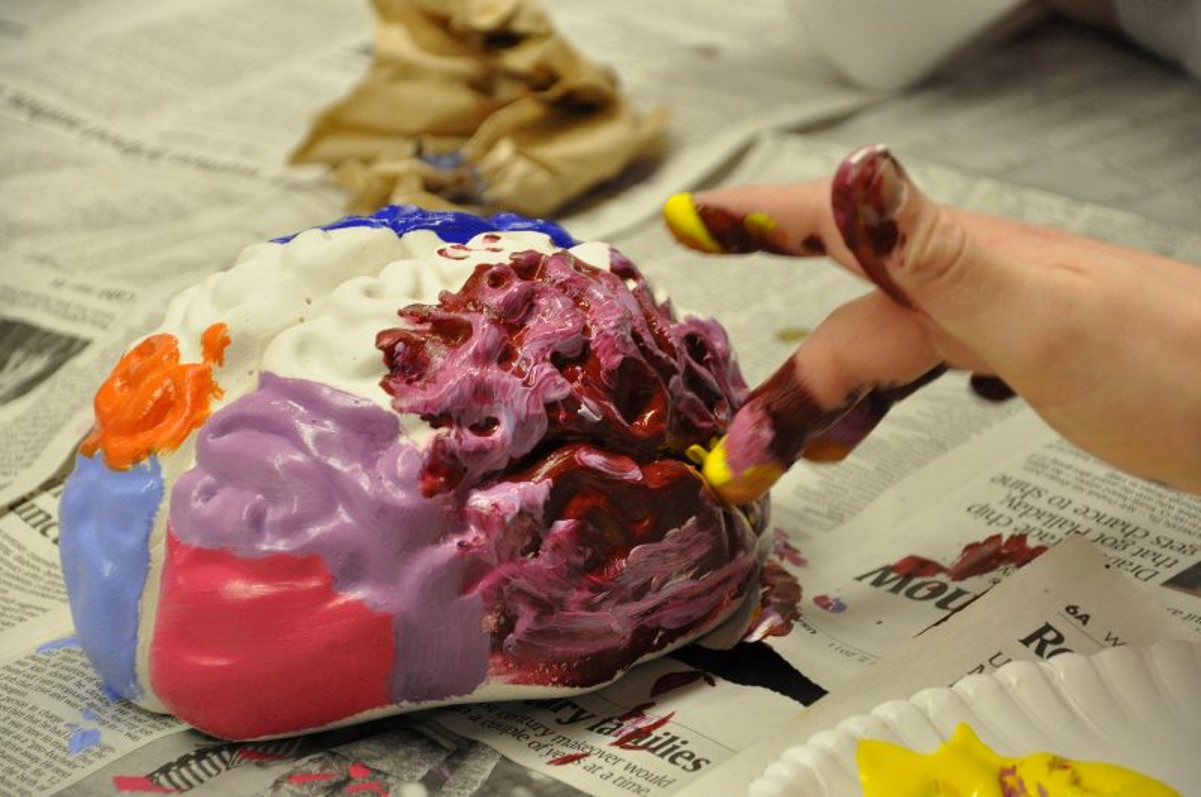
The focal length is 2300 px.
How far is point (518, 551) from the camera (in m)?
0.539
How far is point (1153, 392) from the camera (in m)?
0.498
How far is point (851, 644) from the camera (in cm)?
59.4
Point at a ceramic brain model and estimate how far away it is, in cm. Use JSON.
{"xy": [404, 478], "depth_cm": 53.1}
